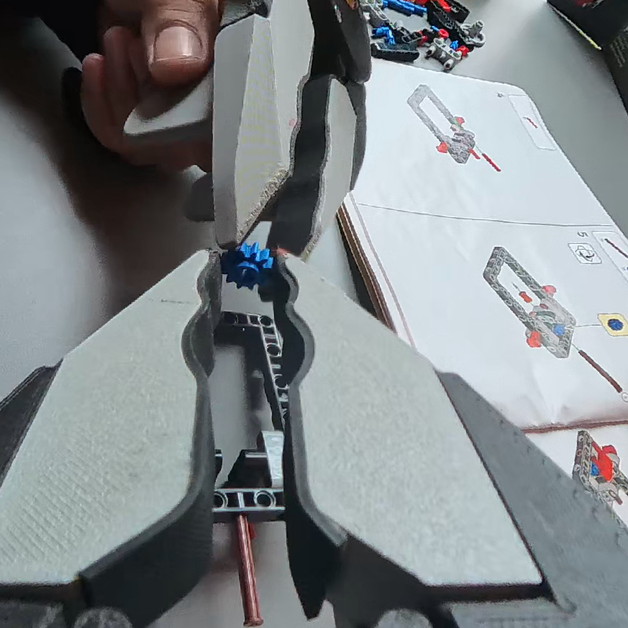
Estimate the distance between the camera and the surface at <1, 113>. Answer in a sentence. The z-distance from the camera to the surface at <1, 113> is 25.1 cm.
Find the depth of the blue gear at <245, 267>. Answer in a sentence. The distance from the camera to the blue gear at <245, 267> is 14.3 cm.
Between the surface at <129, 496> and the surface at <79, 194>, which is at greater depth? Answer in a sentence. Of the pair the surface at <129, 496> and the surface at <79, 194>, the one farther out is the surface at <79, 194>.
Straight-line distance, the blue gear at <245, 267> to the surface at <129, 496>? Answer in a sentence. The Euclidean distance from the blue gear at <245, 267> to the surface at <129, 496> measures 8.0 cm.
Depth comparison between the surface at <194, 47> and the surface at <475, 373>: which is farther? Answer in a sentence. As for the surface at <194, 47> and the surface at <475, 373>, the farther away is the surface at <475, 373>.
